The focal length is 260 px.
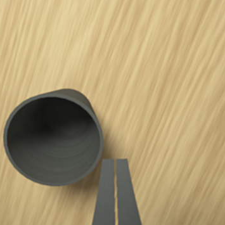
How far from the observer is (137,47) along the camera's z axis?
0.30 m

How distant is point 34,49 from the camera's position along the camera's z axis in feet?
0.98

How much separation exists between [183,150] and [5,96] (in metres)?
0.23

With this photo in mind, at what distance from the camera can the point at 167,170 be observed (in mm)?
346

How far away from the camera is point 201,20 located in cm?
29.7

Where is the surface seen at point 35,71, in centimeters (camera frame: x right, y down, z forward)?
(-9.0, -4.8, 30.6)

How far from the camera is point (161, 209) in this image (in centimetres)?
36.2

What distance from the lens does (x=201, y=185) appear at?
0.35m

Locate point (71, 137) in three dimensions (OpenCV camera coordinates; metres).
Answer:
(-0.049, 0.030, 0.319)

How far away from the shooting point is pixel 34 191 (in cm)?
34.7

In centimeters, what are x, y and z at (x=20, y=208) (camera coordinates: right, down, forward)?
(-12.3, 12.9, 35.4)

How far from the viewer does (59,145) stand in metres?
0.30

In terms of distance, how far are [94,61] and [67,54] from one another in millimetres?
32

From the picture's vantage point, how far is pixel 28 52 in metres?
0.30
